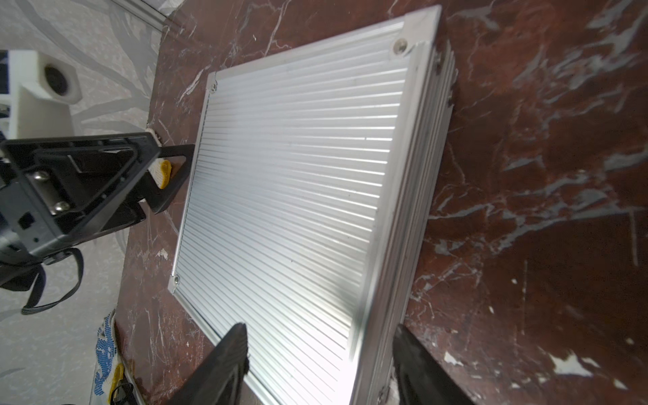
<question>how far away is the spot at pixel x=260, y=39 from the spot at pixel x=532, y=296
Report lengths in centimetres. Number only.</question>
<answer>34.5</answer>
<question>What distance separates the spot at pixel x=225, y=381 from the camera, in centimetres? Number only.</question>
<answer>7.5</answer>
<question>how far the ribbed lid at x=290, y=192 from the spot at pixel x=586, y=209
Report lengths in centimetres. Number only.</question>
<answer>14.8</answer>
